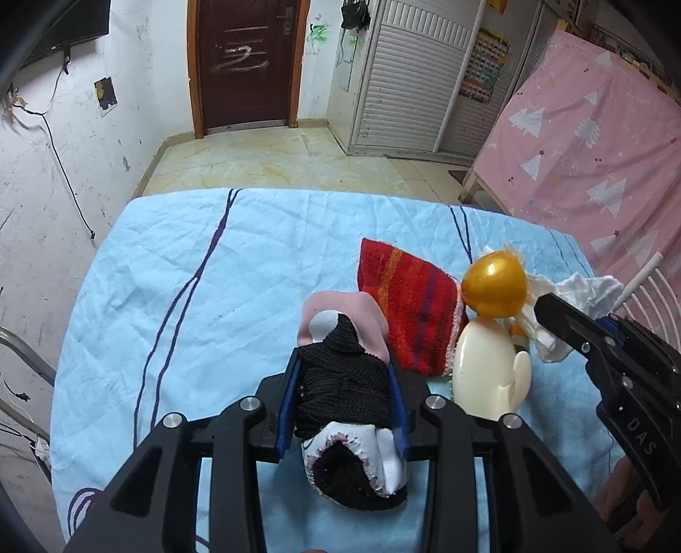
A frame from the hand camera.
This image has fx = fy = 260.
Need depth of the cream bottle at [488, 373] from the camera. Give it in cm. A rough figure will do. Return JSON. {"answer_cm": 12}
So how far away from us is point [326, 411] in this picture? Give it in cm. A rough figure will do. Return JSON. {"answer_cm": 8}
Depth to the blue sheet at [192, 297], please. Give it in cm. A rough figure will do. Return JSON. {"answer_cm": 14}
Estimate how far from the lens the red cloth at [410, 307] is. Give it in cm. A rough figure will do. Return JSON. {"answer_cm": 14}
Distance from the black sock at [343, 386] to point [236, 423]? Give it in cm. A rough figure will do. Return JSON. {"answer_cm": 4}
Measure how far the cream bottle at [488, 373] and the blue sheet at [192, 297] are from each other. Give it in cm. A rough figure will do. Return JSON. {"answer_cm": 18}
